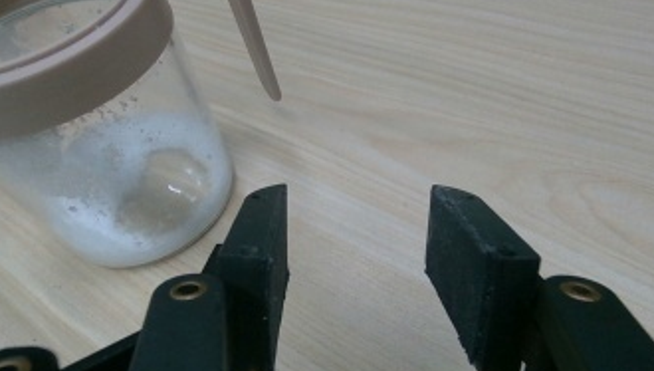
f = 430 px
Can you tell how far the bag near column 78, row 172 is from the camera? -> no bag in this image
Camera-to-point at column 244, row 318 range? -> about 2.9 inches
Point to a jar. -> column 72, row 122
